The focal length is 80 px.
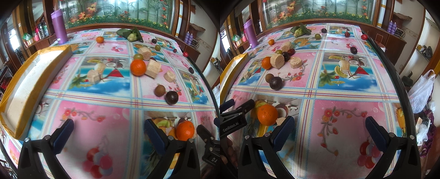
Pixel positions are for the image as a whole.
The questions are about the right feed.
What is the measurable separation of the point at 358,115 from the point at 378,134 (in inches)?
2.12

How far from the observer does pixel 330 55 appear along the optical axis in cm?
20.9

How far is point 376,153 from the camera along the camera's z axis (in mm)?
84

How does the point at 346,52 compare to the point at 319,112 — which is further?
the point at 346,52

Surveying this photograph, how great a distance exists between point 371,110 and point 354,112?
0.030 m

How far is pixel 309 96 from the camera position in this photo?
5.47 inches

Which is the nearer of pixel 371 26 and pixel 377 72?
pixel 377 72

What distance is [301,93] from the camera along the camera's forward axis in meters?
0.142

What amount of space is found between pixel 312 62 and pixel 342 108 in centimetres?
13.0

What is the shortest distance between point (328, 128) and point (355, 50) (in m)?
0.206

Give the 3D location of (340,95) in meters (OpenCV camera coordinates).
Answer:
(0.018, 0.006, 0.141)

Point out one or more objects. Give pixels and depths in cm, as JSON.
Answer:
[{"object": "small red fruit", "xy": [364, 36], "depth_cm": 29.3}]

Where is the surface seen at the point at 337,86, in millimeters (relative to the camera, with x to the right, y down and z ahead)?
(15, -11, 153)

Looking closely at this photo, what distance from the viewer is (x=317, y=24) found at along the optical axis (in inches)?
15.17

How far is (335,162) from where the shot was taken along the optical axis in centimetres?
8.1

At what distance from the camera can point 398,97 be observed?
13.9 cm

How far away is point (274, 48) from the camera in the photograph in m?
0.254

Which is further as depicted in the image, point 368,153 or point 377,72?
point 377,72
